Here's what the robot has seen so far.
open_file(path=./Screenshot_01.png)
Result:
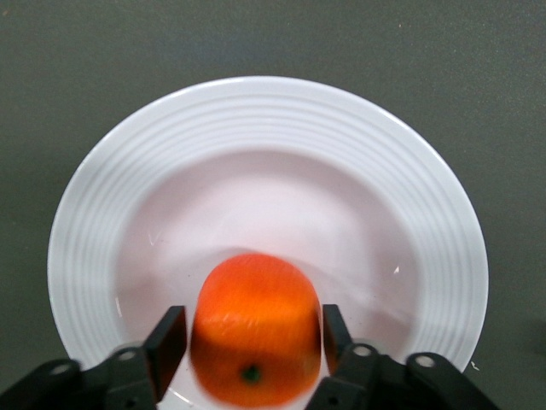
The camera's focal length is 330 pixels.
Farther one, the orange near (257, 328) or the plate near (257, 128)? The plate
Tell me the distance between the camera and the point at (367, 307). 19.1 centimeters
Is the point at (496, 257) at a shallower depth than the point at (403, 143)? No
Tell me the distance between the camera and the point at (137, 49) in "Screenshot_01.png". 16.9 centimeters
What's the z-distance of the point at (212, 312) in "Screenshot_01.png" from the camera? 13.7 centimeters
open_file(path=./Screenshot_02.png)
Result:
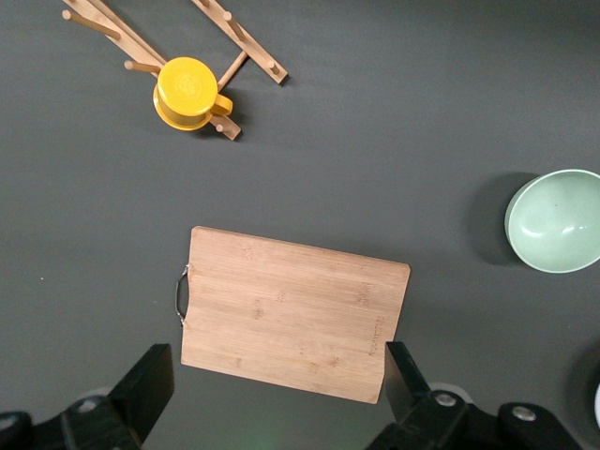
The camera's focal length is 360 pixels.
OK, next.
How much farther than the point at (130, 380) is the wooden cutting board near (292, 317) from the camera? 44.4 centimeters
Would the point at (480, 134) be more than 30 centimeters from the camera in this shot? Yes
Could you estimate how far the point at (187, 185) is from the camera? 54.7 centimeters
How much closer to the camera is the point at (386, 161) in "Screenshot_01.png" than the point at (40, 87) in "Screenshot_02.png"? 37.8 centimeters
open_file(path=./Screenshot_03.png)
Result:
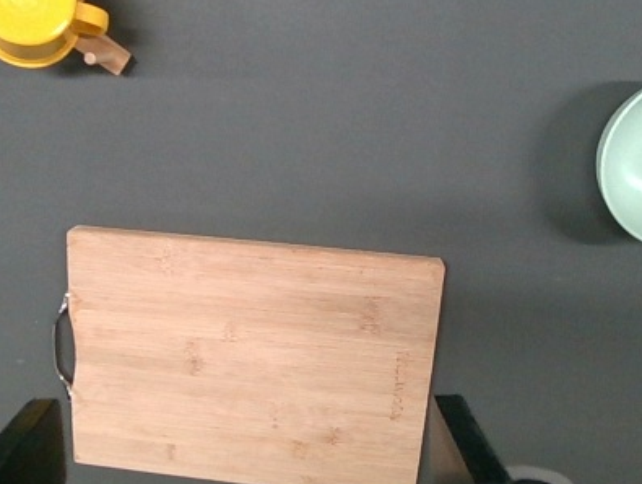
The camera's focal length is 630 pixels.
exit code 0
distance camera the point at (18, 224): 56.0 centimeters
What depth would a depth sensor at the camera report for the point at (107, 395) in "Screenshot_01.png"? 8.6 centimeters
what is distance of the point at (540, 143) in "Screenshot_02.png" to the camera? 48.8 centimeters
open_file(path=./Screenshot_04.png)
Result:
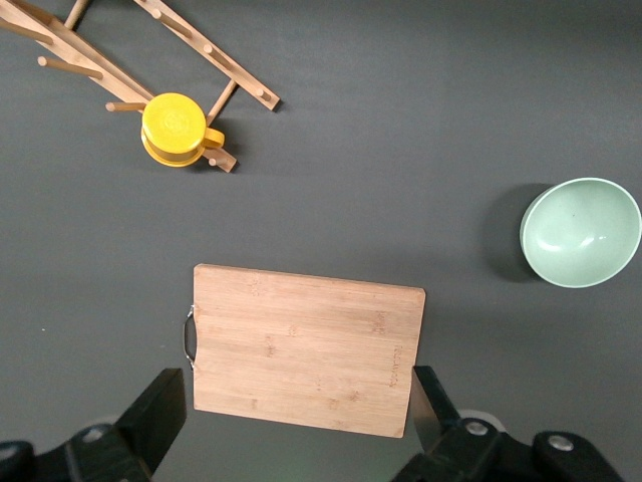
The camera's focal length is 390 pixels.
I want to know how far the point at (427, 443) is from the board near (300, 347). 45.4 centimeters
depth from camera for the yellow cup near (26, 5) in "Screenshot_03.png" 40.3 centimeters
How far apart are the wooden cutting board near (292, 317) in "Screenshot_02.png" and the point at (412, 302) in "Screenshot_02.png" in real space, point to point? 18.4 centimeters
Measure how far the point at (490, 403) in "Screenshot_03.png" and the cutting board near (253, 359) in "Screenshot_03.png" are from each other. 22.0 centimeters
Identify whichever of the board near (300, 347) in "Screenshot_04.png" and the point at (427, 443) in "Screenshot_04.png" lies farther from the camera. The board near (300, 347) in "Screenshot_04.png"
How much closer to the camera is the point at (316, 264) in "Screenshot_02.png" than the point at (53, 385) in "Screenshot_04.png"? 9.9 centimeters
